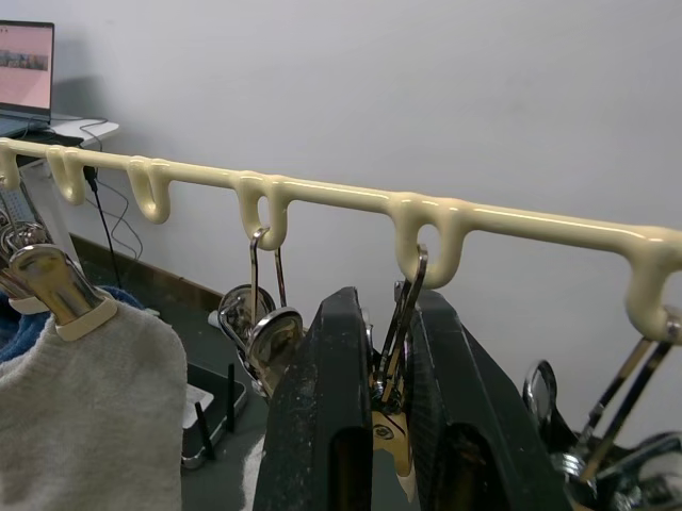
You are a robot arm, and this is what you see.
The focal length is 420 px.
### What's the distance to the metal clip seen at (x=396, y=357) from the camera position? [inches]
approximately 3.4 inches

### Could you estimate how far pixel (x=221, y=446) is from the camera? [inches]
approximately 36.2 inches

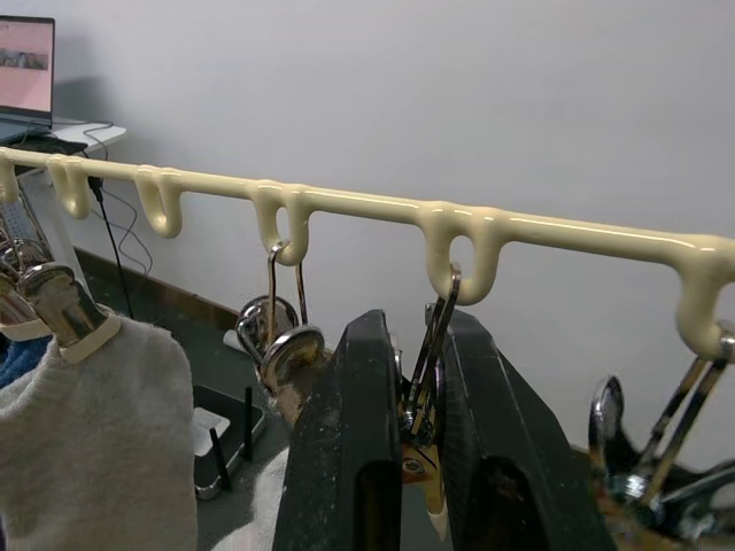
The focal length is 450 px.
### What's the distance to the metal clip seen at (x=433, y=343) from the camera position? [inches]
approximately 3.3 inches

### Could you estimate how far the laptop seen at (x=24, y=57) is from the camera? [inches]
approximately 36.7 inches

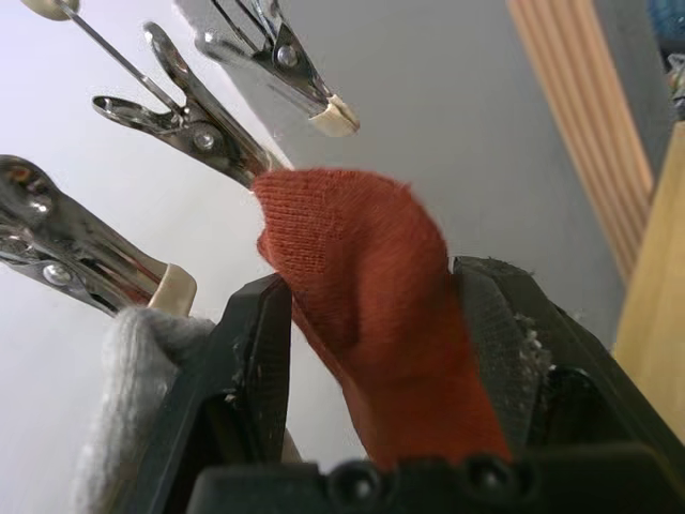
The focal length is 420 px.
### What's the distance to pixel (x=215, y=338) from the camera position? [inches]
approximately 2.9 inches

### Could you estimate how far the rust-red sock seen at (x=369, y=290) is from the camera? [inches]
approximately 3.8 inches

